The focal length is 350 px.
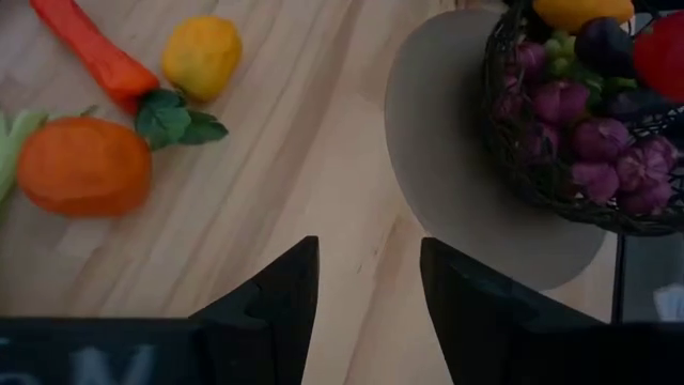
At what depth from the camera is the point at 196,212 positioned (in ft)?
0.96

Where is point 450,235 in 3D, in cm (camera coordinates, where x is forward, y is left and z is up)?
(38.3, -11.7, -4.4)

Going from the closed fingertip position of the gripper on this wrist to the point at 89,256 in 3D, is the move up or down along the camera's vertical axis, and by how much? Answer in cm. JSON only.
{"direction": "down", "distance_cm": 2.6}

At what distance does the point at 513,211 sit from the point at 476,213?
5.9 centimetres

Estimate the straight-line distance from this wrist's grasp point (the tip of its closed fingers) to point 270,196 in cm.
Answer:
22.3

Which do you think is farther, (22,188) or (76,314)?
(76,314)

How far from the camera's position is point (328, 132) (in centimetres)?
35.4

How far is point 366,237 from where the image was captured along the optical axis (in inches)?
13.59

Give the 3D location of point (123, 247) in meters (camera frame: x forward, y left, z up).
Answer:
(0.267, 0.172, -0.040)

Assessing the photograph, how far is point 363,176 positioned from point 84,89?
25.4cm

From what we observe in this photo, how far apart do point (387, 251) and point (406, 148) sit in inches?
4.64

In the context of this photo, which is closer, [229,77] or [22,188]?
[22,188]

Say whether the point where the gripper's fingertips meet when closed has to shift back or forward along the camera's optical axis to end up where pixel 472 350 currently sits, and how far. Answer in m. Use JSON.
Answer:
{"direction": "back", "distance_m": 0.035}

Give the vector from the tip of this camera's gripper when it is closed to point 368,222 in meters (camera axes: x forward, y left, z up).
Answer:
(0.240, -0.014, -0.008)

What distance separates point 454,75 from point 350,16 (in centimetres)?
14.9

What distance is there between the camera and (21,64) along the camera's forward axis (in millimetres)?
267

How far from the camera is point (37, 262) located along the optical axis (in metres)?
0.24

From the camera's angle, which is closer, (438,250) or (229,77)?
(438,250)

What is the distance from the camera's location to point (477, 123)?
432mm

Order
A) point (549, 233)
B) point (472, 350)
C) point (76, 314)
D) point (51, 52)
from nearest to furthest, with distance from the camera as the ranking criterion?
point (472, 350), point (76, 314), point (51, 52), point (549, 233)

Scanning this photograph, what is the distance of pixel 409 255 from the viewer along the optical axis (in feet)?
1.18

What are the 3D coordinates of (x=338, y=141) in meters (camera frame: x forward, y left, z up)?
(0.355, 0.006, 0.055)

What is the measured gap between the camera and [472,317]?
74mm

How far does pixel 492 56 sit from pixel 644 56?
143 mm

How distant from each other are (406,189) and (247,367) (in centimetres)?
33.9

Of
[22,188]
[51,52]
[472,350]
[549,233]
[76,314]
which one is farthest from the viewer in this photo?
[549,233]

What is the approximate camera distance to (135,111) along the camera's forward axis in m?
0.27
